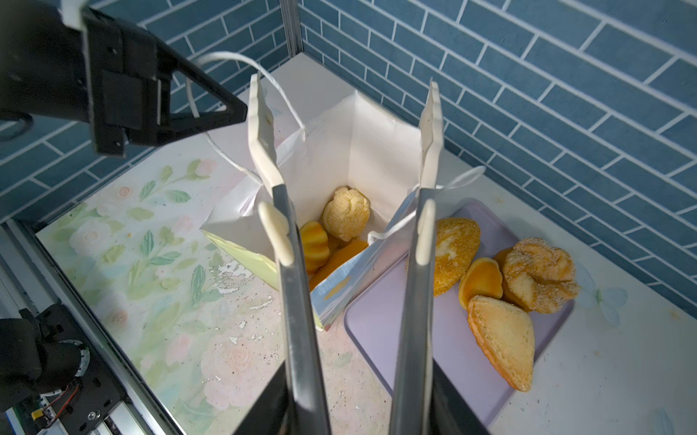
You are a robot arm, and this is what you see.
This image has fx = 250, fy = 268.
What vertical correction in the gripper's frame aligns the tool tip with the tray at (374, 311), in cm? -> Go 23.9cm down.
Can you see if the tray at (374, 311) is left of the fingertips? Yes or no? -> No.
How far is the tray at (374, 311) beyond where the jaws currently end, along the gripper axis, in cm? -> 27.0cm in the pointing direction.
